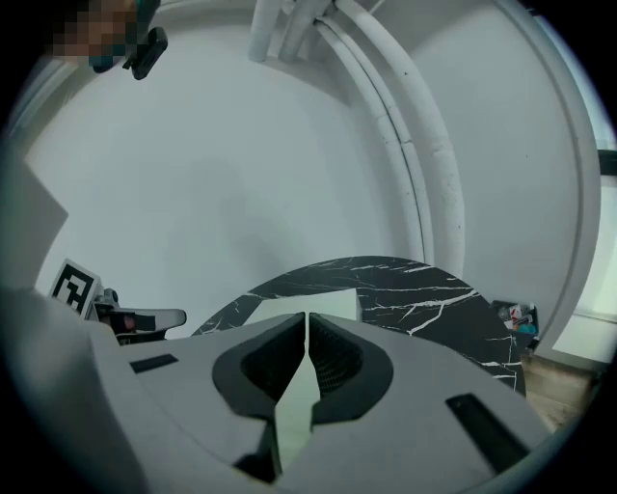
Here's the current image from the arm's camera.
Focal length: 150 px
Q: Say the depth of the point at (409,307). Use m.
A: Roughly 0.236 m from the viewpoint.
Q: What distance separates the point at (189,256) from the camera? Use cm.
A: Maybe 50.7 cm.
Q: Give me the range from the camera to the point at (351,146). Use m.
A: Around 0.746 m.
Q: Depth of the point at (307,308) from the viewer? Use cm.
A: It's about 27.1 cm away.
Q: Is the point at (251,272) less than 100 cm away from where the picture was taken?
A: Yes.
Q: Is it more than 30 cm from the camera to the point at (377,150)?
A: Yes.
